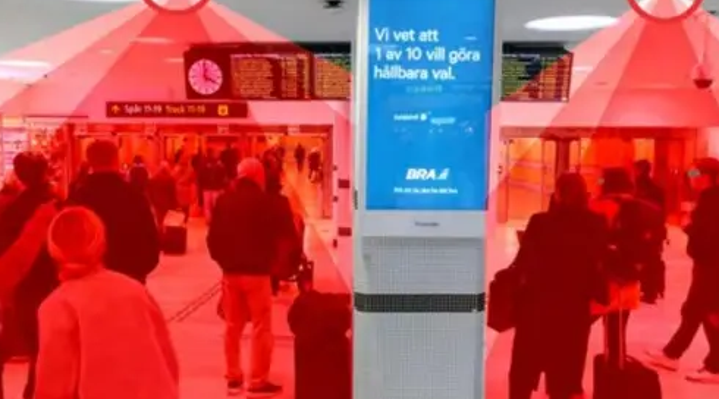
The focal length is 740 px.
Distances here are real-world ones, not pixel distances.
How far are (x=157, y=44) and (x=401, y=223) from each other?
616cm

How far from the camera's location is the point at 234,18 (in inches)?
279

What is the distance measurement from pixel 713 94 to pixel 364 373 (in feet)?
44.4

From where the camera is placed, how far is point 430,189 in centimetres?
431

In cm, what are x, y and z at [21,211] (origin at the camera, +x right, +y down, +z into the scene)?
(-224, 8, 480)

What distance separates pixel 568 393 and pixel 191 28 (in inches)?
210

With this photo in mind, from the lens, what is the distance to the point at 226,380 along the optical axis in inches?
218

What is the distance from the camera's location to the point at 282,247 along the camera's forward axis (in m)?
5.43

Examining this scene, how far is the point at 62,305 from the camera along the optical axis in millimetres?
2411

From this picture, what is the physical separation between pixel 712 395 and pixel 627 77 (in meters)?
8.22

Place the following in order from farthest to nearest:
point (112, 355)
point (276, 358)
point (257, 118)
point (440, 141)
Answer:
1. point (257, 118)
2. point (276, 358)
3. point (440, 141)
4. point (112, 355)

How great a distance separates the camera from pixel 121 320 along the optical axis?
2470 millimetres

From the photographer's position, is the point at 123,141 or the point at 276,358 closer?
the point at 276,358

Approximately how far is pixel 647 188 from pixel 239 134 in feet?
29.4

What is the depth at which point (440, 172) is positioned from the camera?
4311 mm

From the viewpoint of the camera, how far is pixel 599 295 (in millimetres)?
4358

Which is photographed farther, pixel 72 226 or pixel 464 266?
pixel 464 266

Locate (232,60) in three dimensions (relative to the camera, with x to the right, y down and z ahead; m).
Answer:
(-1.37, -1.50, 7.96)

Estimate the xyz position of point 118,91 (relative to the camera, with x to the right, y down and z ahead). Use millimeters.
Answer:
(-4202, -1878, 12718)

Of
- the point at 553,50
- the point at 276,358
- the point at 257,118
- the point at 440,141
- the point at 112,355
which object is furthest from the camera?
the point at 257,118

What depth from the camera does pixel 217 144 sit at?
15999 mm

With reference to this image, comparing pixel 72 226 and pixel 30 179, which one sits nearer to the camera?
pixel 72 226

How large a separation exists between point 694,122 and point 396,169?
1291 cm
